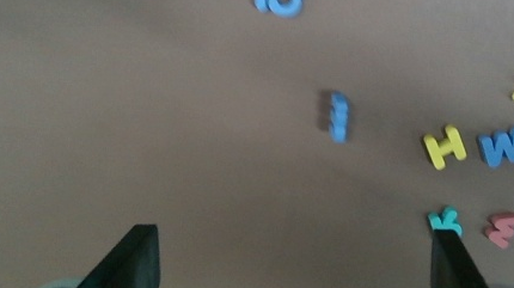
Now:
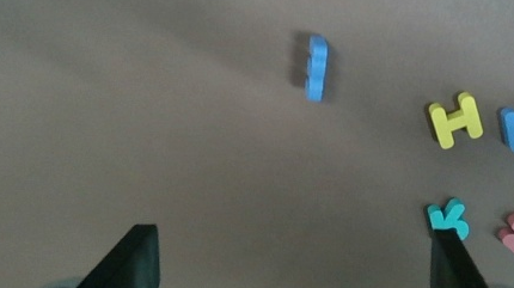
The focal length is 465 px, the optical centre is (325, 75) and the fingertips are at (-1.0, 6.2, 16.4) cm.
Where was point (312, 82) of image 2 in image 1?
[337, 128]
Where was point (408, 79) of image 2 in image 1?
[407, 119]
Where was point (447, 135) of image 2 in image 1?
[439, 159]
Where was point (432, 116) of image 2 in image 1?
[426, 145]
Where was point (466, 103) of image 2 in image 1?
[452, 133]
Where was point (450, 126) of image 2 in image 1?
[440, 151]
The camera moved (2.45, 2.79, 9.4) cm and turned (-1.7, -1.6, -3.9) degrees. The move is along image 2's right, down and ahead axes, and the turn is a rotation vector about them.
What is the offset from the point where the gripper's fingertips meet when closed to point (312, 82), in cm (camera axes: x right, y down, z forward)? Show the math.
Same point in image 1: (337, 128)
Lens distortion: small
Corrected for the turn = (337, 128) rotated by (1.7, 1.6, 3.9) degrees = (347, 115)
Parallax in x = 347 - 312 = 35 px
Pixels from centre = 347 - 325 = 22 px
Depth = (focal length * move right - pixels from centre * move ahead) / parallax = (465 * 2.45 - 22 * 9.4) / 35 = (1139.25 - 206.8) / 35 = 932.45 / 35 = 26.6 cm
Right of the camera = (x - centre x) * depth / focal length = (312 - 325) * 26.6 / 465 = -0.7 cm
Down from the camera = (y - centre y) * depth / focal length = (82 - 75) * 26.6 / 465 = 0.4 cm
Offset = (right, down, depth) - fingertips = (-0.7, 0.4, 26.6) - (-1.0, 6.2, 16.4) = (0.3, -5.8, 10.2) cm
Would the fingertips close on that exact spot? no
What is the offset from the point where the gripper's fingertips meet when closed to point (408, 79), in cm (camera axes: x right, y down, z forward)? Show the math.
Same point in image 1: (407, 119)
Lens distortion: small
Corrected for the turn = (407, 119) rotated by (1.7, 1.6, 3.9) degrees = (417, 111)
Parallax in y = 111 - 79 = 32 px
Pixels from centre = 111 - 75 = 36 px
Depth = (focal length * move down - pixels from centre * move ahead) / parallax = (465 * 2.79 - 36 * 9.4) / 32 = (1297.35 - 338.4) / 32 = 958.95 / 32 = 30.0 cm
Right of the camera = (x - centre x) * depth / focal length = (408 - 325) * 30.0 / 465 = 5.4 cm
Down from the camera = (y - centre y) * depth / focal length = (79 - 75) * 30.0 / 465 = 0.3 cm
Offset = (right, down, depth) - fingertips = (5.4, 0.3, 30.0) - (-1.0, 6.2, 16.4) = (6.4, -5.9, 13.6) cm
Would the fingertips close on that exact spot? no
